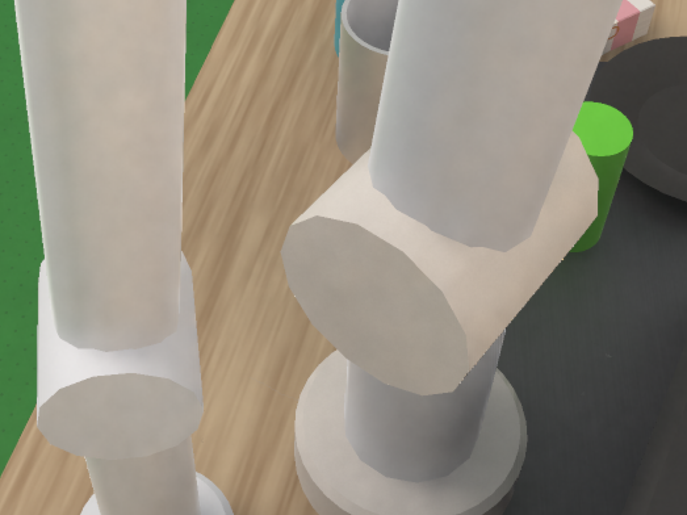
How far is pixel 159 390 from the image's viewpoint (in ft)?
1.338

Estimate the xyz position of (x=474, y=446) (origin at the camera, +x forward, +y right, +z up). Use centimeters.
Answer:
(59.1, 6.4, -9.2)

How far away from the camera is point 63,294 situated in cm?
38.7

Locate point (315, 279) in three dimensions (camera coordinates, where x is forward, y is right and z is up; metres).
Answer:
(0.471, -0.011, -0.008)

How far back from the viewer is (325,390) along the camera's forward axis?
23.90 inches

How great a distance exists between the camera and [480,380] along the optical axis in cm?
52.3

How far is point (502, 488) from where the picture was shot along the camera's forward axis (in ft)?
1.898

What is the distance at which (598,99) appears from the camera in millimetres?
774

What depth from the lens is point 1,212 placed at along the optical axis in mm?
1595

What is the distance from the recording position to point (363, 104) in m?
0.709

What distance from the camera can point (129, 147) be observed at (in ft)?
1.079

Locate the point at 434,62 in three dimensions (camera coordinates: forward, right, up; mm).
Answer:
(372, 28, 60)
